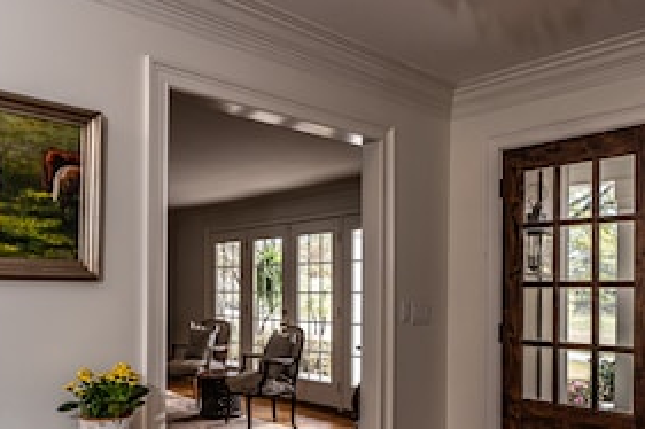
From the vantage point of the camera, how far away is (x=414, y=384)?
325cm

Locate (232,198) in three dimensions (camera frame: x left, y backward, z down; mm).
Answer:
(1174, -7716, -148)

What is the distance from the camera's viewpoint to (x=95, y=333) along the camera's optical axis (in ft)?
6.70

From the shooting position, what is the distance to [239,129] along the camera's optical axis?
14.7ft

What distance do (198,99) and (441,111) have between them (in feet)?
5.32

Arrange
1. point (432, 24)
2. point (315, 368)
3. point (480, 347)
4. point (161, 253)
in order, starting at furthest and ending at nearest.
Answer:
1. point (315, 368)
2. point (480, 347)
3. point (432, 24)
4. point (161, 253)

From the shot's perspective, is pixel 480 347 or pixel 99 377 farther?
pixel 480 347

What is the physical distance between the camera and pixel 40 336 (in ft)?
6.29

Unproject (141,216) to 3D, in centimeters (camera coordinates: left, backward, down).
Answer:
(68, -222, 3)

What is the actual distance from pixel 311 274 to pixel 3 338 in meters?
5.24

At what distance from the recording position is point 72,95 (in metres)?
2.10

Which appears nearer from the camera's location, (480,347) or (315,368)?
(480,347)

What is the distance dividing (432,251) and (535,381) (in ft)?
2.99

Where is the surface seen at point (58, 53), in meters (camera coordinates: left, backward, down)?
(0.91, -2.08, -0.53)

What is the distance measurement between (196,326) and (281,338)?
72.7 inches

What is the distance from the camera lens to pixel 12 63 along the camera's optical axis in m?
1.98

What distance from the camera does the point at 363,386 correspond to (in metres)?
3.12

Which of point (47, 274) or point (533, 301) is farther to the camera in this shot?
point (533, 301)

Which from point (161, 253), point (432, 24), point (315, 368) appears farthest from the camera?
point (315, 368)

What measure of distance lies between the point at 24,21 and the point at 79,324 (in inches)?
40.2

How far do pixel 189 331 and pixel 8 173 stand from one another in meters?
6.57

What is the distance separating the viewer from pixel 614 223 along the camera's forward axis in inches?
115

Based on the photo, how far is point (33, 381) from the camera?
1.88 m
